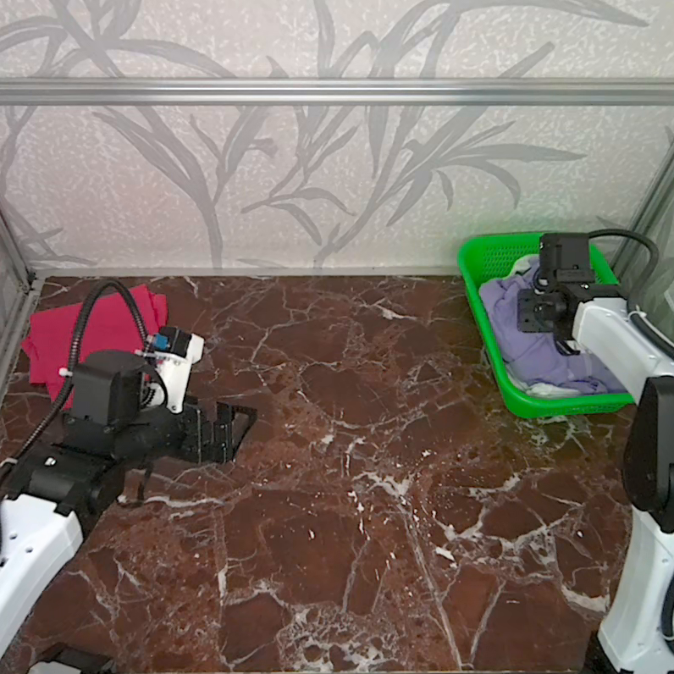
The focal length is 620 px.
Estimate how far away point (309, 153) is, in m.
1.083
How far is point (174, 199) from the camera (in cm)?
115.1
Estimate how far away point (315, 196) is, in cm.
115.2
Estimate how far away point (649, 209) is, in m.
1.140
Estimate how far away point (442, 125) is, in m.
1.044
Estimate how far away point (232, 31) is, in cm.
92.1
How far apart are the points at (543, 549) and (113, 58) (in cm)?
96.5
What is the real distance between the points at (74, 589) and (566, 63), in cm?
106.3
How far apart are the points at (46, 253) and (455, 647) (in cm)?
100.5
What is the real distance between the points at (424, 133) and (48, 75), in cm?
61.2
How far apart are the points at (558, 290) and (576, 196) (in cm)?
47.8
